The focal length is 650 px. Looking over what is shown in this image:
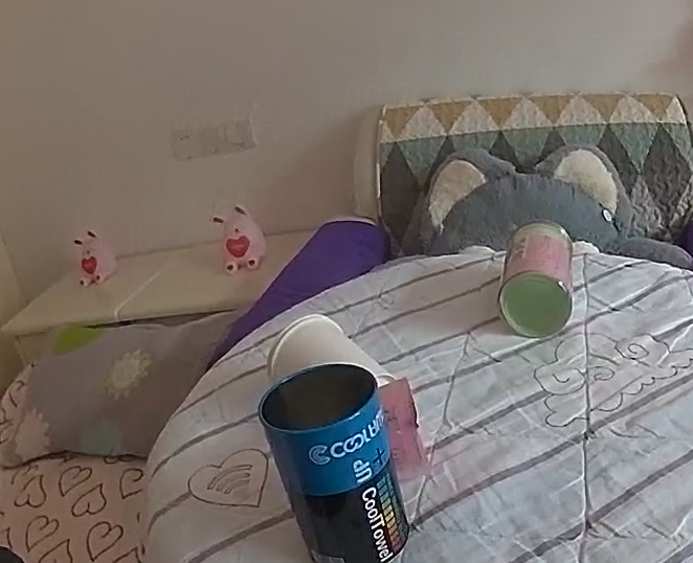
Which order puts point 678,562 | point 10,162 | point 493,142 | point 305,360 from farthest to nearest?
point 10,162 > point 493,142 > point 305,360 > point 678,562

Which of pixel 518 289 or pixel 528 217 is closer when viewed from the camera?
pixel 518 289

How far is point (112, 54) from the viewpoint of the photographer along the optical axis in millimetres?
1736

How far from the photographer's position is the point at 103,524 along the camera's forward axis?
44.06 inches

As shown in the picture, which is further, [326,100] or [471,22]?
[326,100]

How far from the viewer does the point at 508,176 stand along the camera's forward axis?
123.1cm

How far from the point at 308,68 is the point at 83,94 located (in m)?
0.73

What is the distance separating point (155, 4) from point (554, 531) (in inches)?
67.95

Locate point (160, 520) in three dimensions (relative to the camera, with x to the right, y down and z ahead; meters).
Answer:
(-0.144, 0.171, 0.448)

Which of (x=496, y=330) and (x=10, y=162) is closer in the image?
(x=496, y=330)

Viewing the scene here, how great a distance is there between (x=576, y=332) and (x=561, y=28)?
1.06m

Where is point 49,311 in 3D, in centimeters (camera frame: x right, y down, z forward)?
(-86.6, 4.2, 175.2)

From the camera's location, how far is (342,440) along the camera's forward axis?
1.057 feet

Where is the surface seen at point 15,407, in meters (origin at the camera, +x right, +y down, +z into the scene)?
(-0.903, 0.281, 1.563)

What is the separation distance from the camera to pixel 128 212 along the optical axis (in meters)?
1.94

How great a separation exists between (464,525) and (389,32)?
4.444 ft

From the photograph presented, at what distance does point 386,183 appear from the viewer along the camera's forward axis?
4.632 feet

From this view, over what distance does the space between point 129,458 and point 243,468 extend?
929mm

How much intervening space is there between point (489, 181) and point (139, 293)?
947mm

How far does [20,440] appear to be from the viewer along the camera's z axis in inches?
54.66

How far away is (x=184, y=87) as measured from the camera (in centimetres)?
171.7

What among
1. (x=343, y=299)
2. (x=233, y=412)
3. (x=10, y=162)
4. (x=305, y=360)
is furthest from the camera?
(x=10, y=162)

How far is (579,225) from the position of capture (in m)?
1.16
